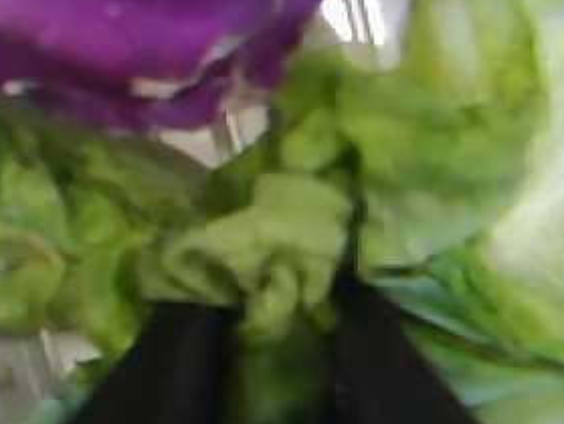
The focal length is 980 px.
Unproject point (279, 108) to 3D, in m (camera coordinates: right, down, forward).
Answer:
(0.000, -0.012, 0.111)

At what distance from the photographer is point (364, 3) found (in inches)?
5.16

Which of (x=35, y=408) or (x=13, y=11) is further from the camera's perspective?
(x=35, y=408)

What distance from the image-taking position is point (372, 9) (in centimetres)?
13.1

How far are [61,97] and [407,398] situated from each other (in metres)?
0.05

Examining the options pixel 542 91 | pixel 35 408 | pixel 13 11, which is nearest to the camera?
pixel 13 11

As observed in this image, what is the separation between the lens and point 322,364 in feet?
0.34

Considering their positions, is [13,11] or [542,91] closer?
[13,11]

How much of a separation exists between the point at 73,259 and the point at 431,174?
0.149ft

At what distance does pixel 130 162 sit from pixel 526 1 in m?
0.05

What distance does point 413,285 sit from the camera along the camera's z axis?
0.358 feet

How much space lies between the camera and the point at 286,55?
0.10 m

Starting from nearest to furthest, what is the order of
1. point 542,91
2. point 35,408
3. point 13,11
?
1. point 13,11
2. point 542,91
3. point 35,408

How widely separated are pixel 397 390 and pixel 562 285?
0.04 meters

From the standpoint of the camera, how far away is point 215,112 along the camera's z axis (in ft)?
0.35

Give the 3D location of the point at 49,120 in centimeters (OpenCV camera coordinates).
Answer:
(-2.7, -1.0, 11.2)

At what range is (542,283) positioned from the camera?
0.12 metres

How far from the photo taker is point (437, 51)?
117 mm

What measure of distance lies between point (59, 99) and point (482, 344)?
5.5 cm

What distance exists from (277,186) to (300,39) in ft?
0.05

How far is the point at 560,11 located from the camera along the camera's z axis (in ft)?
0.40

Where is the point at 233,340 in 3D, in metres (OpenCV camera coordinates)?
(-0.005, 0.013, 0.103)
